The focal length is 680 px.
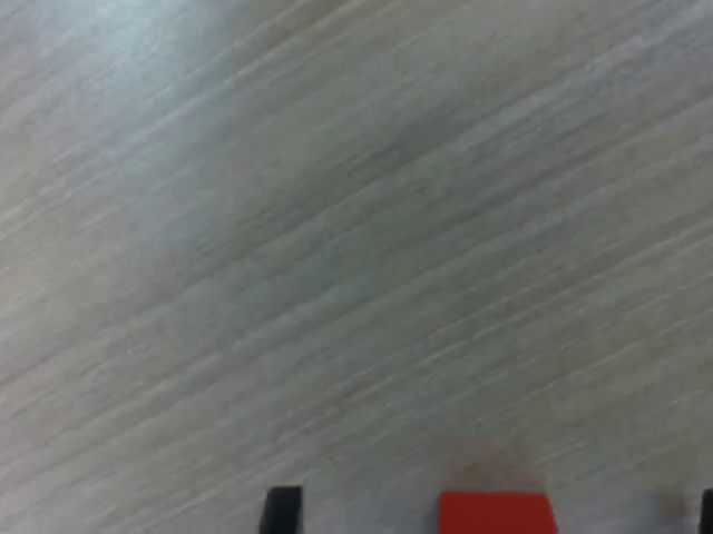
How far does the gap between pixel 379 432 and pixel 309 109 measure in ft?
0.257

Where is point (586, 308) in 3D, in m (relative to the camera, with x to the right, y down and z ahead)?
(0.052, 0.009, 0.154)

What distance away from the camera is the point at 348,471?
16.8 centimetres

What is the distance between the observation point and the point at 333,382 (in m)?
0.164

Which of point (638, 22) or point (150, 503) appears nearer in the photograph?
point (638, 22)

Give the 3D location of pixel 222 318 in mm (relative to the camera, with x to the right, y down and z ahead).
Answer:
(-32, 12, 165)

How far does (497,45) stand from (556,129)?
0.022 m

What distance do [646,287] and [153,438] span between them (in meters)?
0.123

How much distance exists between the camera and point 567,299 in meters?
0.154

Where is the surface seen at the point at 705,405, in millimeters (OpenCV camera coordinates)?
(79, 31, 154)

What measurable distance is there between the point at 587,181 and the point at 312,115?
6.2cm

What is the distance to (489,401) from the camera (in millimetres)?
160

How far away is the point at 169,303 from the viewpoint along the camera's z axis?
166 millimetres

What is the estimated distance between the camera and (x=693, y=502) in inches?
6.25

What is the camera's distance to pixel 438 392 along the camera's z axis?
162mm

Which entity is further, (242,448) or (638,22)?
(242,448)

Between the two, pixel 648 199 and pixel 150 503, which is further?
pixel 150 503

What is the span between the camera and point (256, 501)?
17.2 cm

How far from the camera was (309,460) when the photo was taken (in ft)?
0.554

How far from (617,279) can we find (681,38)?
0.170ft
